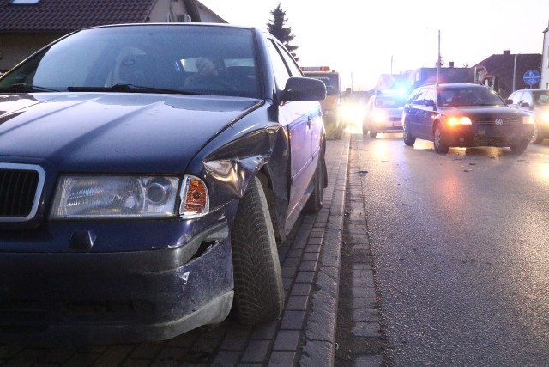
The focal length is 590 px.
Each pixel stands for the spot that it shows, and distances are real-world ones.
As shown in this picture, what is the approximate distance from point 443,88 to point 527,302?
11.8 metres

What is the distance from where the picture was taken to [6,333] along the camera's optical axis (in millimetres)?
2289

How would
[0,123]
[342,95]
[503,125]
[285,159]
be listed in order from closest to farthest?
[0,123] < [285,159] < [503,125] < [342,95]

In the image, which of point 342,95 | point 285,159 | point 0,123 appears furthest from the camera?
point 342,95

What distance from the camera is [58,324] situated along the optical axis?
228 cm

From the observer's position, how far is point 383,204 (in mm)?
7457

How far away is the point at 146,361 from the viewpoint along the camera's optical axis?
281 centimetres

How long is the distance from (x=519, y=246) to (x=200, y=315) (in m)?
3.77

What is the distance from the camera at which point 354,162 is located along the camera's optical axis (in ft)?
41.9

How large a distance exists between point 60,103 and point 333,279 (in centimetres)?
210

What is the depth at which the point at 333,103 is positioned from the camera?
19.4 m

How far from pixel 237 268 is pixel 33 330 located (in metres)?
0.99

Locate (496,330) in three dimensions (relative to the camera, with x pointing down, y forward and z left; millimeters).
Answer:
(846, 3398, -1279)

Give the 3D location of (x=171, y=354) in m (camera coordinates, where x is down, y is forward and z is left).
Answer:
(0.83, 2.88, 0.50)

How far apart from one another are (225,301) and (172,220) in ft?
1.64

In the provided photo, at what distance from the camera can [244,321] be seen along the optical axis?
3.10 metres

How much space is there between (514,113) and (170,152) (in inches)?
498

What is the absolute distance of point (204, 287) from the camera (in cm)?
245

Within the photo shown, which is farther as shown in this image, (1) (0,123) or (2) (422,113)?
(2) (422,113)

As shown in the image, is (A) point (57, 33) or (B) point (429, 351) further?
(A) point (57, 33)

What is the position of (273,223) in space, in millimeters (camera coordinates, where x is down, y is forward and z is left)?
(244, 3561, 8)

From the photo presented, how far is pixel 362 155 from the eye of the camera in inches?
572
